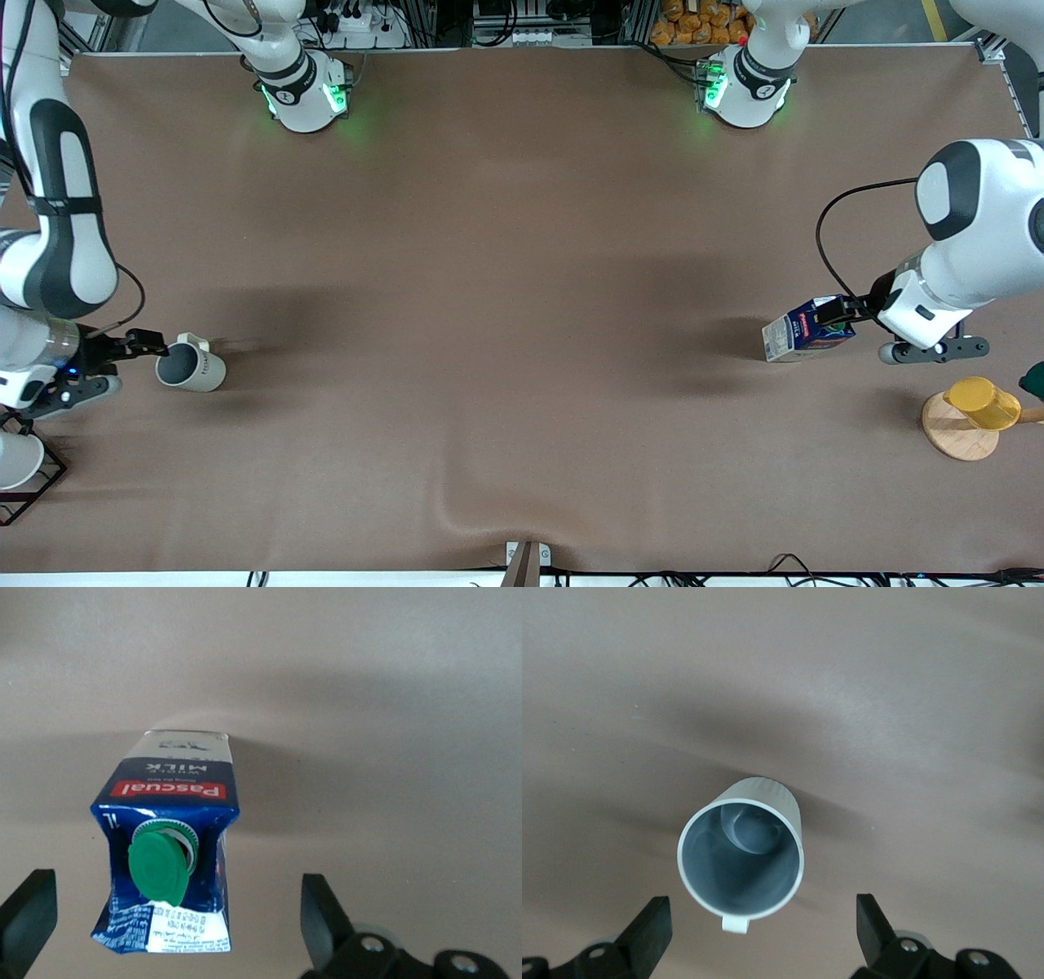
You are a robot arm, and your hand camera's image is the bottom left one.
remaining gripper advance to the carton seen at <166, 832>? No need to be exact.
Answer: 3 cm more.
